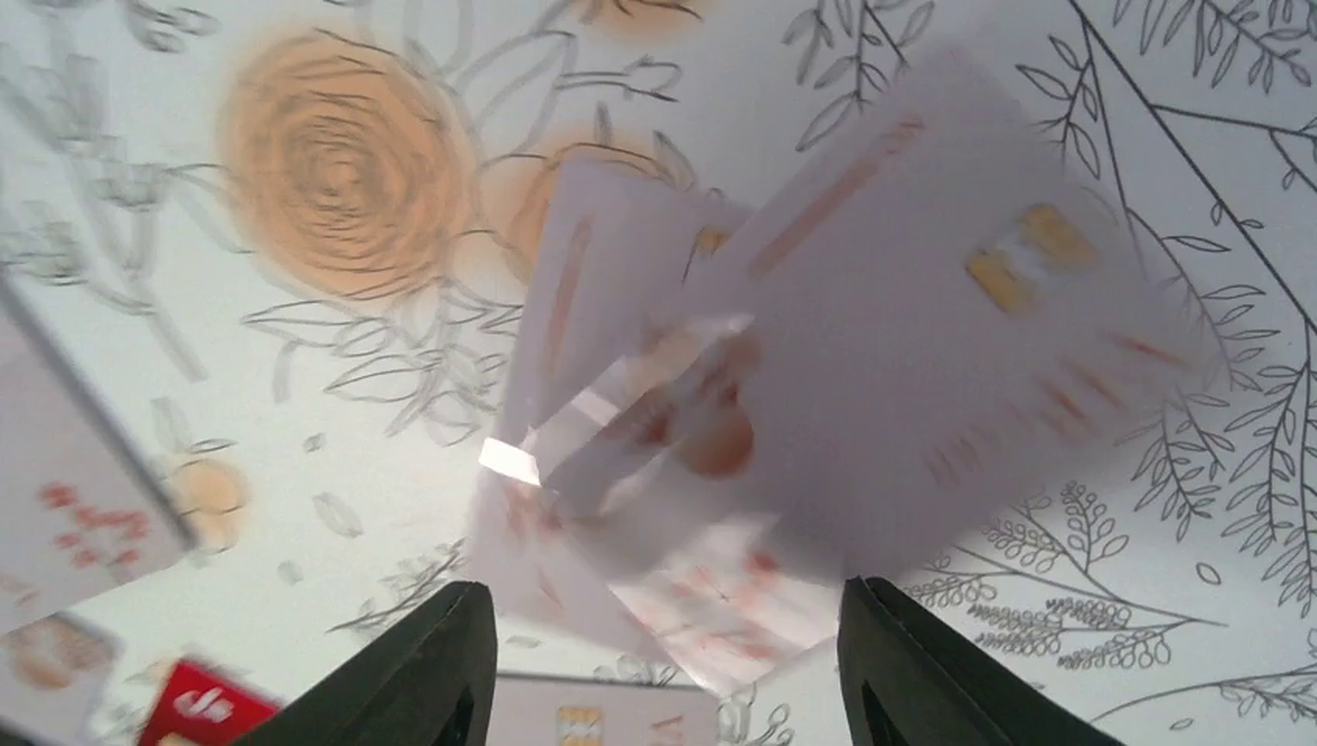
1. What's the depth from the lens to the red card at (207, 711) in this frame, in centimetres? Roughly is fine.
14 centimetres
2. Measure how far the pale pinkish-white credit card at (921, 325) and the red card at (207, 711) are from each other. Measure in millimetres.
163 millimetres
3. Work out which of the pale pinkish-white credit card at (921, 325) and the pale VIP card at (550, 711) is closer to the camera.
The pale pinkish-white credit card
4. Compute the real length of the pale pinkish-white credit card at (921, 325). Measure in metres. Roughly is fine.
0.10 metres
